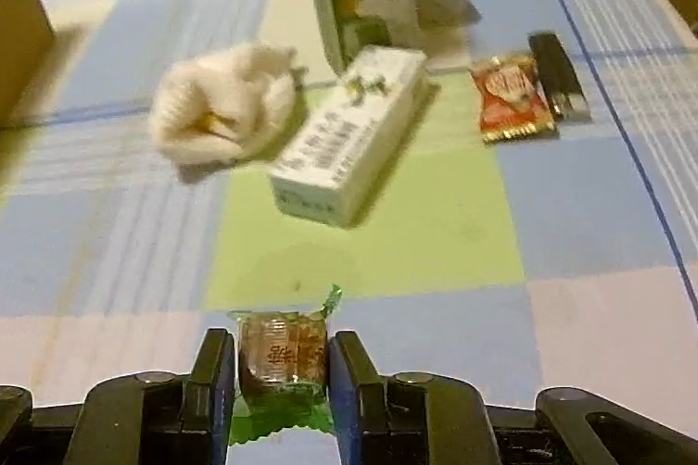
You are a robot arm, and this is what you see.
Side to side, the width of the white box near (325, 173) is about 5 centimeters.
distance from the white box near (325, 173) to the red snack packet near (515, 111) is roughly 12 centimeters
